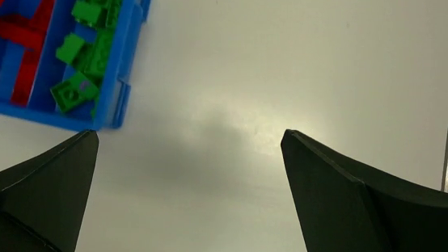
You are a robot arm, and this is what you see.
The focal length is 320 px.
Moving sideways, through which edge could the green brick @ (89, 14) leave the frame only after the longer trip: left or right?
right

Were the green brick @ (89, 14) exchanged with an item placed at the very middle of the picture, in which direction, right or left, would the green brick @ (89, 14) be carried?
right

